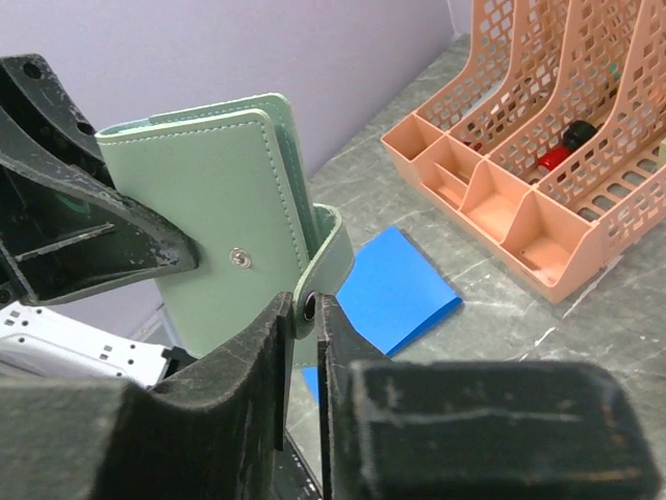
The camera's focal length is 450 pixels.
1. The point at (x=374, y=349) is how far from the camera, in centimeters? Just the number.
9.5
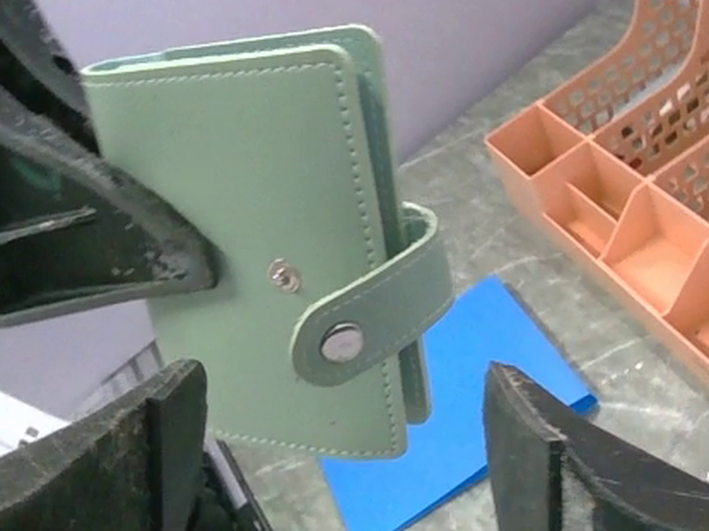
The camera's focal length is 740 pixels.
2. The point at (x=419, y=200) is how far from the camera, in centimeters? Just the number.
83.3
